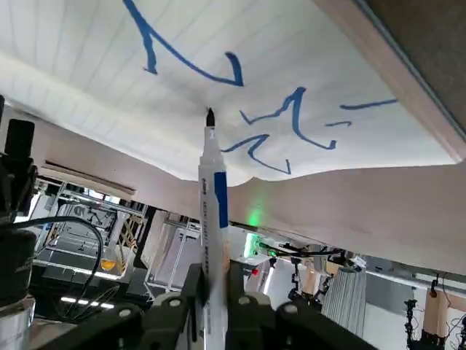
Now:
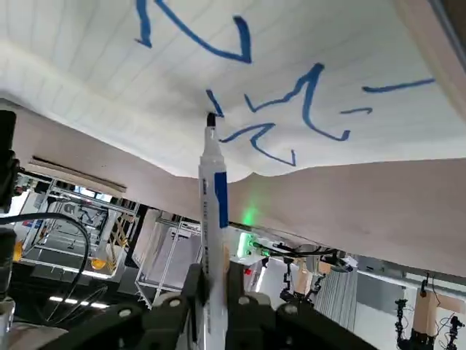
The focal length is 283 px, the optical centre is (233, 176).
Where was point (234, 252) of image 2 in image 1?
[241, 252]
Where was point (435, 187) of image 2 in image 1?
[422, 190]
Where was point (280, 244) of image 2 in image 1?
[286, 244]
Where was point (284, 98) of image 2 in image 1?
[275, 114]
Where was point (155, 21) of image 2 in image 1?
[160, 55]
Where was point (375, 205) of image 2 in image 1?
[371, 206]
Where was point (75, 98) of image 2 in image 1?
[89, 112]
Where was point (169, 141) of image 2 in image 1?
[175, 149]
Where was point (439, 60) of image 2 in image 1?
[399, 85]
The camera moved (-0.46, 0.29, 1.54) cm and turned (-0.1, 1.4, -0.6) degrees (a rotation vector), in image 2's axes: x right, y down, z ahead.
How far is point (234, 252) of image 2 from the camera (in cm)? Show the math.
In image 1: (241, 252)
Lens distortion: small
Without the rotation = (241, 252) rotated by (0.1, -1.4, 0.6) degrees = (233, 251)
Shift in x = 233 − 234 = -1 px, too small to triangulate
Depth by eye ≈ 85.9 cm
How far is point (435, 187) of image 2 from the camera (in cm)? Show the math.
In image 1: (422, 190)
Lens distortion: small
Without the rotation = (422, 190) rotated by (0.1, -1.4, 0.6) degrees = (412, 191)
Shift in x = 412 − 435 = -23 px
Pixels from centre = 412 − 233 = 179 px
Depth = (focal length × move right − pixels from centre × move ahead) ÷ shift = (283 × (-0.46) − 179 × 1.54) ÷ (-23) = (-130.18 − 275.66) ÷ (-23) = -405.84 ÷ (-23) = 17.6 cm
